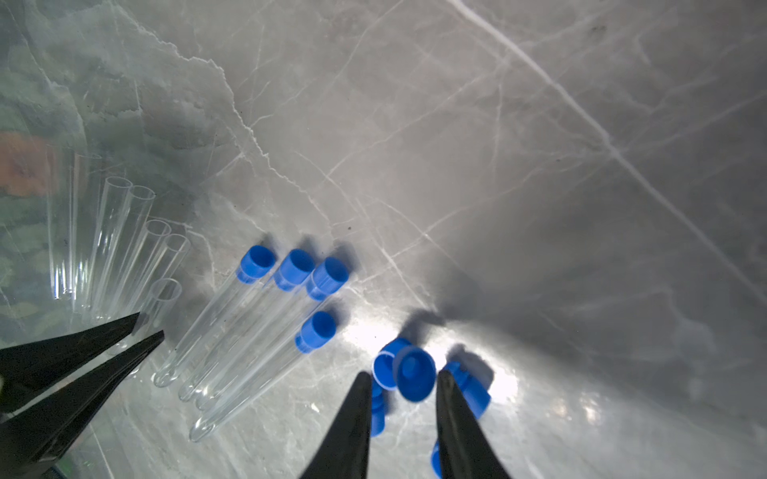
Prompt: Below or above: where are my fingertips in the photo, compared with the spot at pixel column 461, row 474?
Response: above

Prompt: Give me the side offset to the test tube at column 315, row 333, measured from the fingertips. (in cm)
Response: 4.1 cm left

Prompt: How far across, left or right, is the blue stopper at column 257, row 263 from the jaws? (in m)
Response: 0.080 m left

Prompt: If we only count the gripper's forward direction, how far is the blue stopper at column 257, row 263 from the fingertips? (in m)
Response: 0.066 m

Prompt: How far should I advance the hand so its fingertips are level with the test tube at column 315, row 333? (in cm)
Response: 3.7 cm

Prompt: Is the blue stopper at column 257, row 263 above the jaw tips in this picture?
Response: yes

